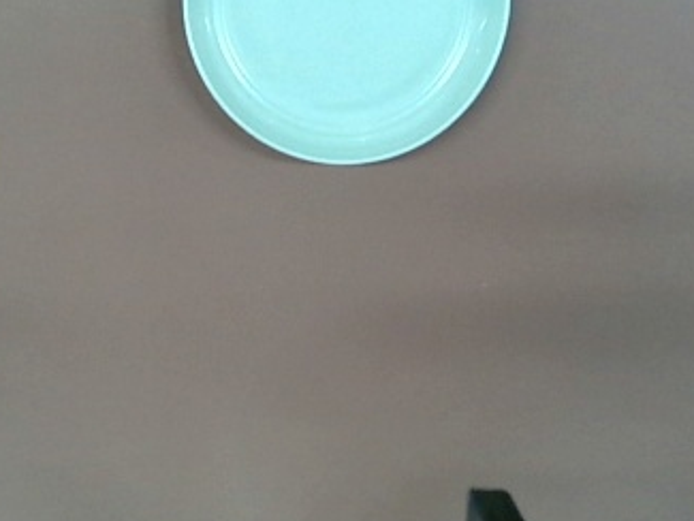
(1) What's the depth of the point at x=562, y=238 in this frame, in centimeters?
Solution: 58.2 centimeters
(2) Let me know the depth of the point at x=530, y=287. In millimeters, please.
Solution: 592 millimeters
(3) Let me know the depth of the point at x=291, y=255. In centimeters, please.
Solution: 57.3 centimeters
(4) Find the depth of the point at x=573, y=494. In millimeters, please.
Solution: 650 millimeters
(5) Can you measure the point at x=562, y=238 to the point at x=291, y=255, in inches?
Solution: 7.4 inches
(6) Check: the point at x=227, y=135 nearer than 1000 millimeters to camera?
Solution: yes
